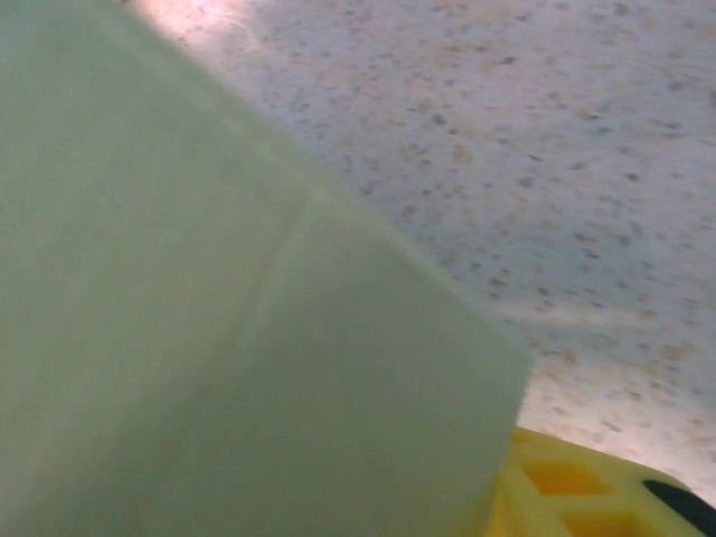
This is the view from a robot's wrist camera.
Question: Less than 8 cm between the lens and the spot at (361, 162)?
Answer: no

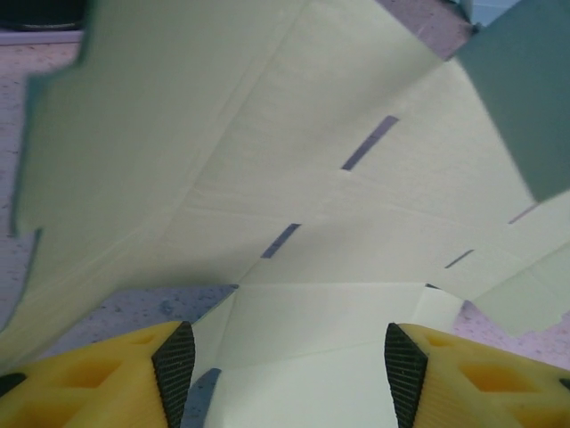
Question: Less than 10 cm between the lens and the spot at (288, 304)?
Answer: no

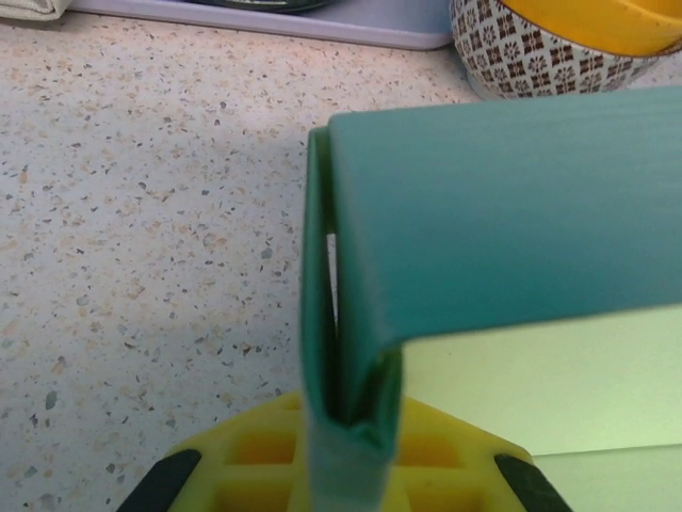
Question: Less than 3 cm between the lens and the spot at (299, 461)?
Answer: no

